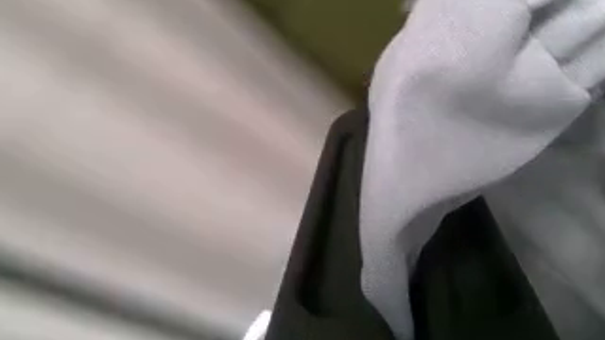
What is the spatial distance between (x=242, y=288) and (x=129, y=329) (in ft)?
0.860

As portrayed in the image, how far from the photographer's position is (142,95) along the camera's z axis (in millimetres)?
1133

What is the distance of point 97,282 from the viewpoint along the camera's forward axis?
1.246 meters

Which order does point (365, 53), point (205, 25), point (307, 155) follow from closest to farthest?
point (365, 53), point (205, 25), point (307, 155)

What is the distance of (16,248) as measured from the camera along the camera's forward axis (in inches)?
44.60

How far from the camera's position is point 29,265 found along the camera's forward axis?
1.175m

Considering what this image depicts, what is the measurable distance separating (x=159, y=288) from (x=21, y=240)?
11.84 inches

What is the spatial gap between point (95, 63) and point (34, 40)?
0.103 metres

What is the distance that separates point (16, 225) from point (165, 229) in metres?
0.294

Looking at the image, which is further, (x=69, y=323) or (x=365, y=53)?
(x=69, y=323)

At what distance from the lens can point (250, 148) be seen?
1297 mm

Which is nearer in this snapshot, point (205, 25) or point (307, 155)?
point (205, 25)

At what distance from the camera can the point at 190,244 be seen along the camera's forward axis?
134.4 centimetres

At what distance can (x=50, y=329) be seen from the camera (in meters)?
1.306

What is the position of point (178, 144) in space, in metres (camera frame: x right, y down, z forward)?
(-0.241, -0.051, 1.222)

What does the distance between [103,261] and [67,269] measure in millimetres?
66

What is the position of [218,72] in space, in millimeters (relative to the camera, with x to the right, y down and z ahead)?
(-157, -186, 1172)

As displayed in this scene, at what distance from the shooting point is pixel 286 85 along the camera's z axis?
123.7cm

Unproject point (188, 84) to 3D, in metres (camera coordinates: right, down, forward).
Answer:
(-0.213, -0.162, 1.162)

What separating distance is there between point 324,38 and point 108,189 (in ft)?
2.428

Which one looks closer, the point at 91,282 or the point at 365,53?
the point at 365,53

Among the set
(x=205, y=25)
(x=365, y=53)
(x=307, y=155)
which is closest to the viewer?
(x=365, y=53)

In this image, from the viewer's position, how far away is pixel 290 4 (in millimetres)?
574
